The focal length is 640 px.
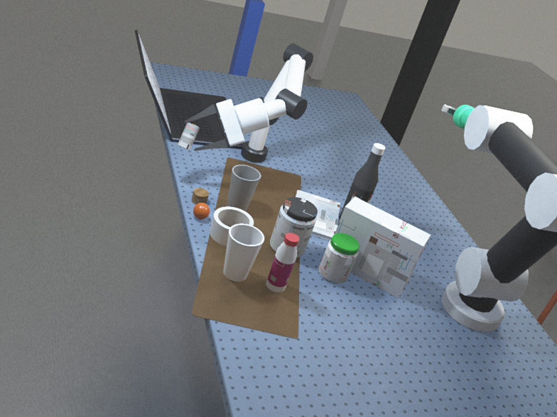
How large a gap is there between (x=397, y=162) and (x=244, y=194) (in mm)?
722

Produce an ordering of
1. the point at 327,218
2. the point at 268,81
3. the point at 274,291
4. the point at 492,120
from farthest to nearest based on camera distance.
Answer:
the point at 268,81 → the point at 327,218 → the point at 492,120 → the point at 274,291

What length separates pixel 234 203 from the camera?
1574mm

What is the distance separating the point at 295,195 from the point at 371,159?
251mm

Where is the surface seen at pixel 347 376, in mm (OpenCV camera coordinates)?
(133, 325, 1226)

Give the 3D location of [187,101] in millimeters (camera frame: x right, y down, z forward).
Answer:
(-289, -338, 2016)

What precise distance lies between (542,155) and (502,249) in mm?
213

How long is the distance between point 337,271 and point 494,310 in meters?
0.384

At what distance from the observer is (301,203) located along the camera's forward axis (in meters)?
1.474

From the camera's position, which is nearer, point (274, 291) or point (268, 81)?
point (274, 291)

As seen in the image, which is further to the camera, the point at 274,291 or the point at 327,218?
the point at 327,218

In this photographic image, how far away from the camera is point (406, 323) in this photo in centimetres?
141.1

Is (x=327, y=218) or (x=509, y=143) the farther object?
(x=327, y=218)

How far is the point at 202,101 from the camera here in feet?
6.719

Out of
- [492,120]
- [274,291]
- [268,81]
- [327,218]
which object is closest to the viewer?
[274,291]

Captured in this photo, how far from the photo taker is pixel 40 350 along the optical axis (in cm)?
207.5

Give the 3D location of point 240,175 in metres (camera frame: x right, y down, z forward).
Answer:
(-0.095, -0.083, 1.594)

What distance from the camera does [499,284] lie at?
1.400 metres

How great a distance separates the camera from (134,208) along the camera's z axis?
9.368 ft

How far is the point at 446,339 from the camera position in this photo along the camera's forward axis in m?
1.401

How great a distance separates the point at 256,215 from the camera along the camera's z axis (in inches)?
63.11

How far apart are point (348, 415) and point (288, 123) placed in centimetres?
117.3

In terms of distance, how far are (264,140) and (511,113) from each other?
2.177ft
